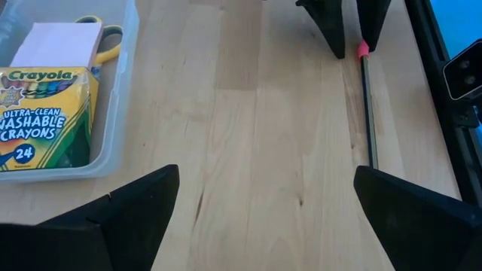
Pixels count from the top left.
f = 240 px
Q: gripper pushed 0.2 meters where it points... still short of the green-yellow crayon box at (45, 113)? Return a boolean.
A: false
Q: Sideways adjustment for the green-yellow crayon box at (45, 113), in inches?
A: 7.1 to the left
